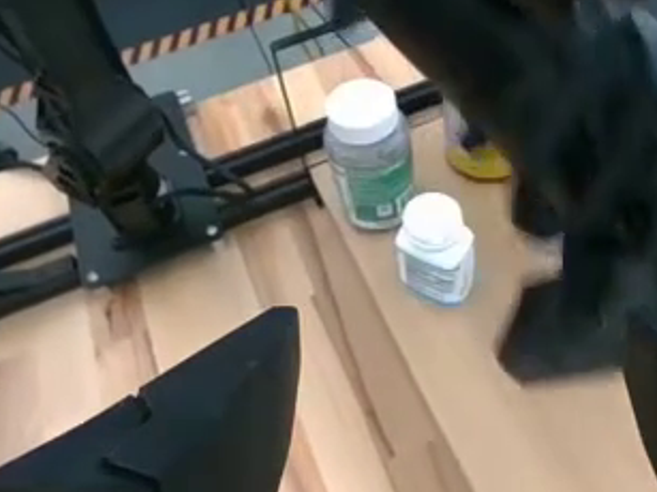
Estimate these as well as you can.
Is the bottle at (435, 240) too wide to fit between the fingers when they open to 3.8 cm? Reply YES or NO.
YES
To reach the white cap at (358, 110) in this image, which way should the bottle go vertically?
up
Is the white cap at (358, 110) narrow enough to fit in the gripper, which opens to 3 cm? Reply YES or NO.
NO
